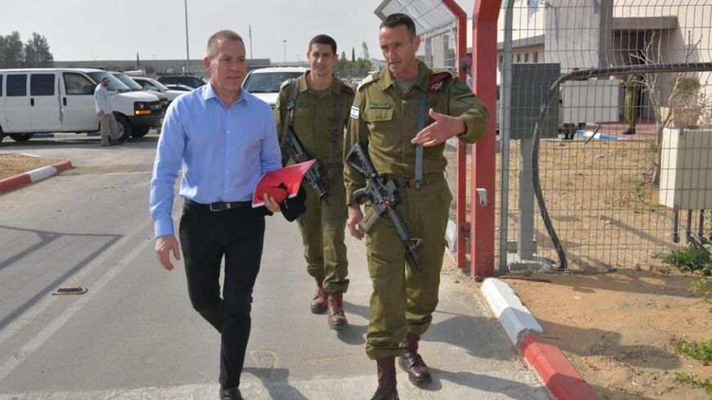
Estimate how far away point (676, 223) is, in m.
6.277
